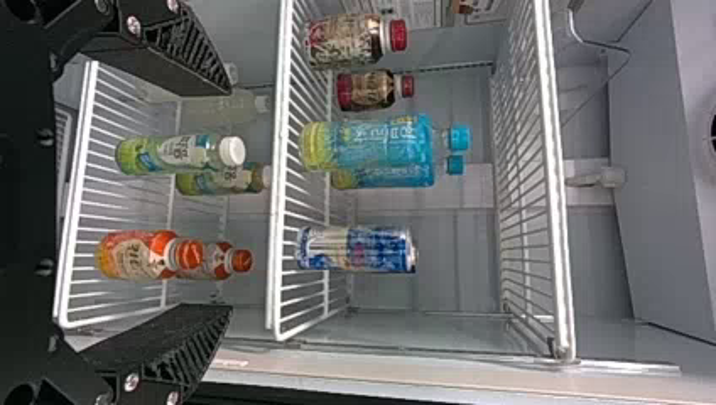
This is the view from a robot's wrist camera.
Q1. Is pixel <363, 140> less than 20 inches out from the lens? Answer yes or no.
A1. Yes

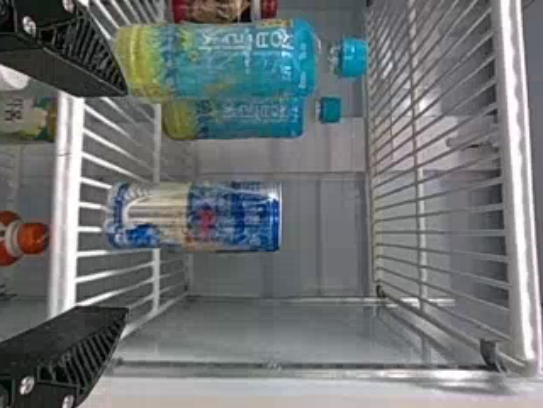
Q2. Is pixel <16, 175> less than 12 inches out from the lens? Answer yes or no.
A2. No

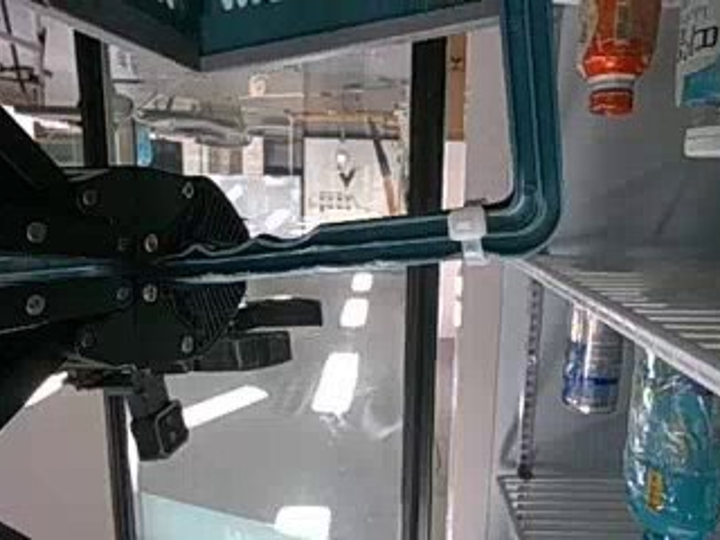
Q3. Is pixel <361, 437> less than 20 inches out from the lens? Answer yes or no.
A3. No

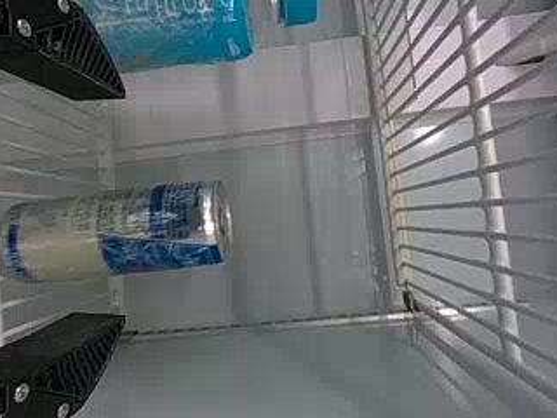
Q4. Is pixel <152, 105> less than 8 inches out from the lens? Answer yes or no.
A4. No

